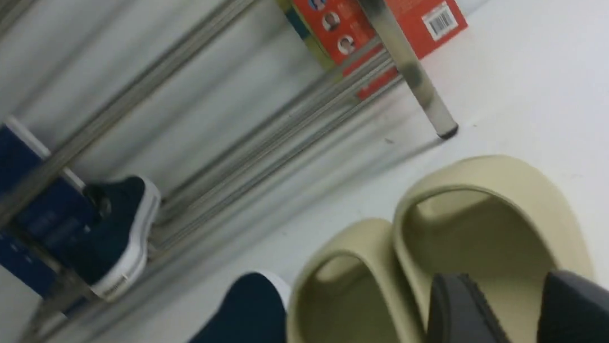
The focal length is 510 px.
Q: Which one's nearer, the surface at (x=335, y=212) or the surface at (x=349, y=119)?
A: The surface at (x=335, y=212)
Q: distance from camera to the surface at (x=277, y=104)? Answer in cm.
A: 74.6 centimeters
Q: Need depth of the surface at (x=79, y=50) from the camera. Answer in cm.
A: 70.8 centimeters
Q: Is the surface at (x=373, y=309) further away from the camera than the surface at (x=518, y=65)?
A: No
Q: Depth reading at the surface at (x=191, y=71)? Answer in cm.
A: 72.5 centimeters
